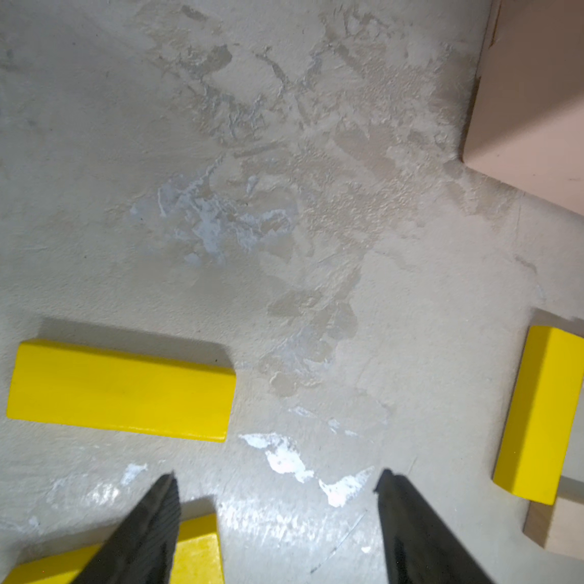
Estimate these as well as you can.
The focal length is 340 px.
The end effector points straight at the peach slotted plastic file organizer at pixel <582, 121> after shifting 11.6 centimeters right and 8.6 centimeters up.
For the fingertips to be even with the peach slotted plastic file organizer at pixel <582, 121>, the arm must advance 8.9 centimeters.
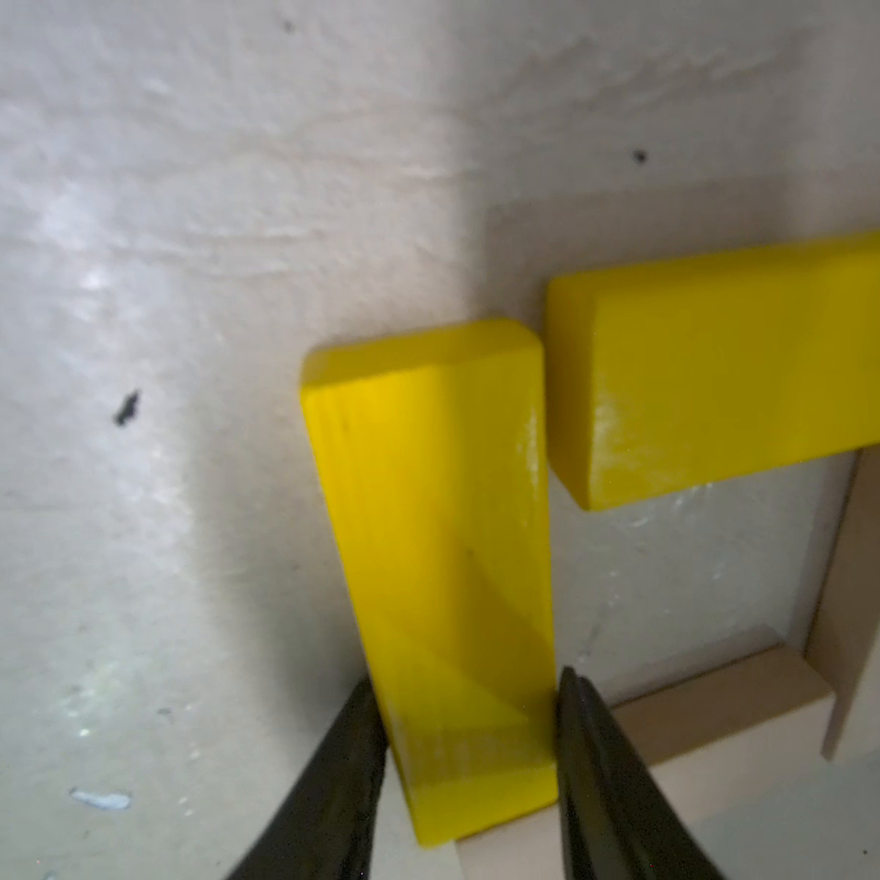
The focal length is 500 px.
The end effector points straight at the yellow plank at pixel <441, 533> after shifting 0.5 centimeters left and 4.7 centimeters up.
